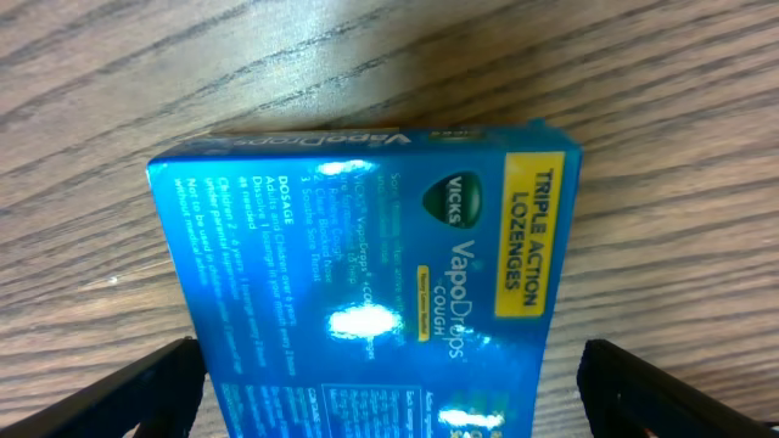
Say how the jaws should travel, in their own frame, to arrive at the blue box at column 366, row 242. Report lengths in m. 0.004m left, 0.034m up, 0.002m back
